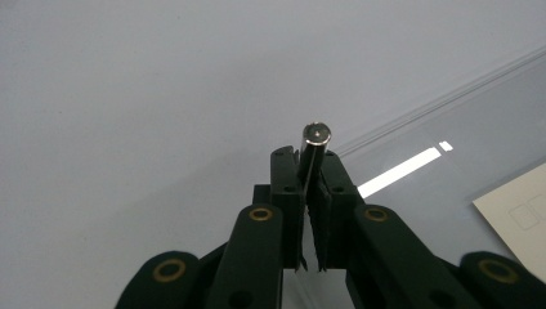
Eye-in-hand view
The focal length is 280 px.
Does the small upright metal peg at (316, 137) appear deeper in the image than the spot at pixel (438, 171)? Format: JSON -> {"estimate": false}
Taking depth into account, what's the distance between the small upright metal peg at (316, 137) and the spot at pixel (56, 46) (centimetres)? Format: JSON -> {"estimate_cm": 19.4}
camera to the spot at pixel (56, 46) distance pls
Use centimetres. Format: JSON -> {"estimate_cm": 18.0}
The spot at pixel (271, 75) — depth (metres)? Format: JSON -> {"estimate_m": 0.186}
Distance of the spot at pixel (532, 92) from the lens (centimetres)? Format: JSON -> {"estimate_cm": 20.6}
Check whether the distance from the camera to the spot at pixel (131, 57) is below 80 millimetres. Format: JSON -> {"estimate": false}
